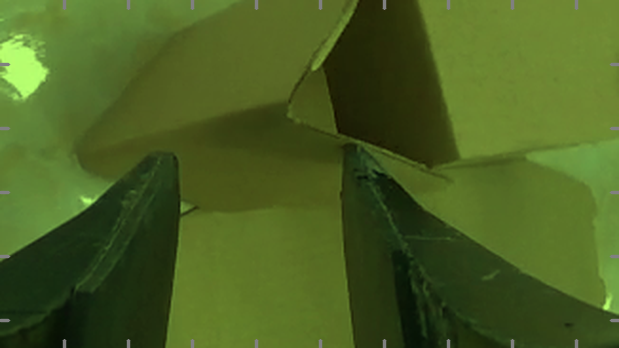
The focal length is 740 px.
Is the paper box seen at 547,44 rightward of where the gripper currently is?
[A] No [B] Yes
[B]

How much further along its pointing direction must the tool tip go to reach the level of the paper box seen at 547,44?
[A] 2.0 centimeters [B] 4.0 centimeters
[B]

